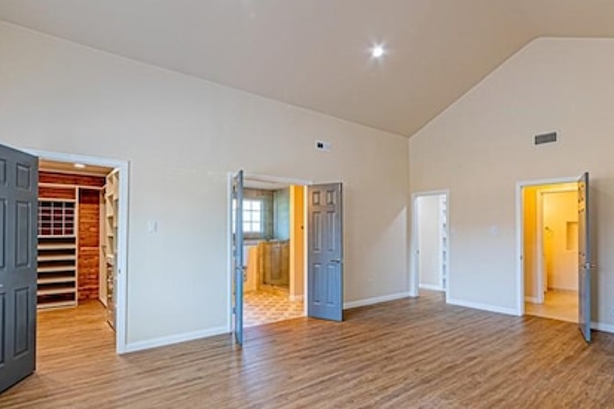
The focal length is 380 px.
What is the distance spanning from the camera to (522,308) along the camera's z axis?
591cm

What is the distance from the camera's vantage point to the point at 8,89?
4.07 meters

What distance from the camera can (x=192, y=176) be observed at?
511 cm

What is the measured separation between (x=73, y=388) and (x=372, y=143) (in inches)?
229

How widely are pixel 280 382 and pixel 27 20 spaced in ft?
13.8

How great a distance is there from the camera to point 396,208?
7.65m

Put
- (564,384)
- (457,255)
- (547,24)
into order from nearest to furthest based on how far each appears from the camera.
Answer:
(564,384)
(547,24)
(457,255)

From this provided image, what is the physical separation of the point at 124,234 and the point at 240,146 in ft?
6.22

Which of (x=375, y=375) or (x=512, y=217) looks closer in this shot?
(x=375, y=375)

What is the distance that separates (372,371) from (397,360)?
441 millimetres

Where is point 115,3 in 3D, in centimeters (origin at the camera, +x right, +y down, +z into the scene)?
(-179, -187, 401)

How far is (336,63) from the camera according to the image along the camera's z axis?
214 inches

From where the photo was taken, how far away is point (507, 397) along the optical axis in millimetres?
2990

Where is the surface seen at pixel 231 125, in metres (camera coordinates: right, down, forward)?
(-1.00, -1.04, 5.47)

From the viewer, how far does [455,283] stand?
6.88 metres

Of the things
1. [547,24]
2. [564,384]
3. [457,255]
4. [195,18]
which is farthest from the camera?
[457,255]

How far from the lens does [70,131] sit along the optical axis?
4.35 metres

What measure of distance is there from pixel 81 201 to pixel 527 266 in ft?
28.8

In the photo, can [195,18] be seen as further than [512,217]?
No

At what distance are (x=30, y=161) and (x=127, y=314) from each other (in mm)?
1856

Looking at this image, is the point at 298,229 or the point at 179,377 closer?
the point at 179,377

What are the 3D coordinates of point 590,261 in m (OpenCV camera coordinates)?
(4.09, 0.82, 5.11)

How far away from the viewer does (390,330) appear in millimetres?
5180
